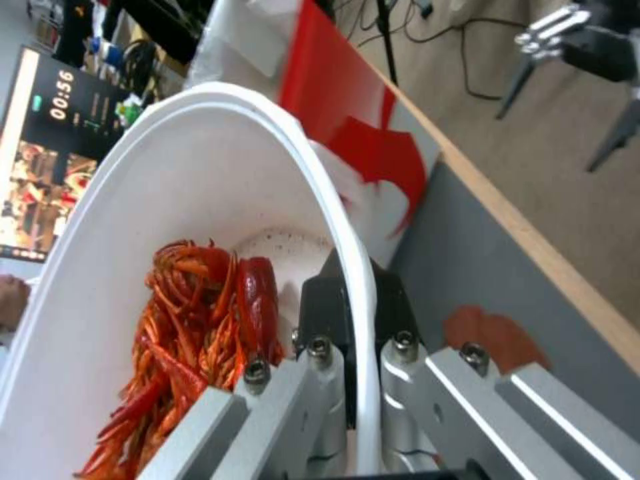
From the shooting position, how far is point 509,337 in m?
0.394

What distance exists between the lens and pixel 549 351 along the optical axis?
1.215ft

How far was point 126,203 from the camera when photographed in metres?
0.238

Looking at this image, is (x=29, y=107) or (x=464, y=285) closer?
(x=464, y=285)

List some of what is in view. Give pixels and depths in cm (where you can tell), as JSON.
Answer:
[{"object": "container", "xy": [87, 333], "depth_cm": 24.0}, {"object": "shrimp", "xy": [194, 320]}]

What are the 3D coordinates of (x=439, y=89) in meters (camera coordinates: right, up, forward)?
(0.532, 0.507, 1.445)

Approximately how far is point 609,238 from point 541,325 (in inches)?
33.21

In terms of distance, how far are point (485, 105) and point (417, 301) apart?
1.071 meters

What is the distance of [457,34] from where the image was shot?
4.688 ft

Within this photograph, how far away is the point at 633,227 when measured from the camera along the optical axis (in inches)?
36.58

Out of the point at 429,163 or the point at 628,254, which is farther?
the point at 628,254

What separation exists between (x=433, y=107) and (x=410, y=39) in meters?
0.351

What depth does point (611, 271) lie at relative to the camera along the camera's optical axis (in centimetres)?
94.9

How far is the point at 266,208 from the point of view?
22.7 cm

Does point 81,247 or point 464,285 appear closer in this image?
point 81,247

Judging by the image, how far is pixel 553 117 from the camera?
1.113m

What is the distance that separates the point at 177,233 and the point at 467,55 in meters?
1.470

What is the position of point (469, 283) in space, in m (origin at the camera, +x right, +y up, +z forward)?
(0.202, -0.045, 0.440)
